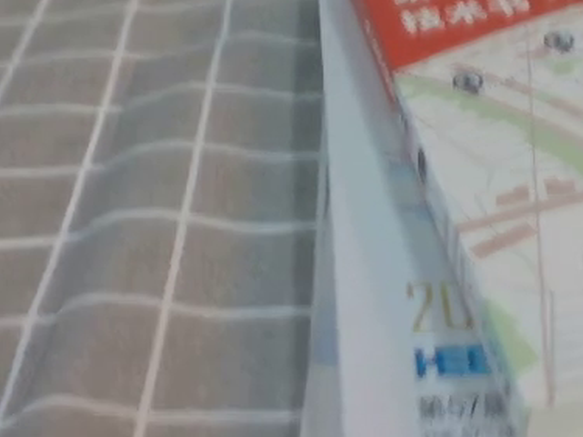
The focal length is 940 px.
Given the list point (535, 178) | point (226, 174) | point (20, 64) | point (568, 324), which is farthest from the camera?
point (20, 64)

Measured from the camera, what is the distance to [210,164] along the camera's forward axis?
1.150ft

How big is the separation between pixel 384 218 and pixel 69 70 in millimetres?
185

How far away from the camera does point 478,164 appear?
0.290m

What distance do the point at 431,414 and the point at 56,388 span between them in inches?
4.28

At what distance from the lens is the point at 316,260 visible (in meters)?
0.315

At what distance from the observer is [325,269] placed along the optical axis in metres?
0.309

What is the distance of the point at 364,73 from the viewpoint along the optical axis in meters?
0.359

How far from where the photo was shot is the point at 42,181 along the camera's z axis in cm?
36.3

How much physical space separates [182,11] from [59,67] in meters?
0.063

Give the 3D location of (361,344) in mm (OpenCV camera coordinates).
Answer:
(20, 35, 266)

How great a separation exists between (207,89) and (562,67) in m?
0.143

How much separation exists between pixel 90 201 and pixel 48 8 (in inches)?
6.20

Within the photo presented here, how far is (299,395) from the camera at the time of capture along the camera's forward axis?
277 mm

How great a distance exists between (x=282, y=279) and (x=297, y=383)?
0.138ft

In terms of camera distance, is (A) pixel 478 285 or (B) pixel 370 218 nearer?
(A) pixel 478 285

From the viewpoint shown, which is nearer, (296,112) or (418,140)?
(418,140)

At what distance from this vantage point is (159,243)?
321 millimetres

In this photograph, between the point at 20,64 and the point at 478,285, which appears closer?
the point at 478,285

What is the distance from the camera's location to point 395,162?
12.56 inches

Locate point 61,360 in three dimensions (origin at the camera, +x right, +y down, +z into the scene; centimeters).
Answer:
(-6.8, 4.2, 28.6)

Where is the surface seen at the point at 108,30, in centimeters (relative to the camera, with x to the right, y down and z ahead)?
(-8.5, -8.8, 43.8)

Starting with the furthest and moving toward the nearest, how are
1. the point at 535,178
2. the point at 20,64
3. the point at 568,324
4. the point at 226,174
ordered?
1. the point at 20,64
2. the point at 226,174
3. the point at 535,178
4. the point at 568,324
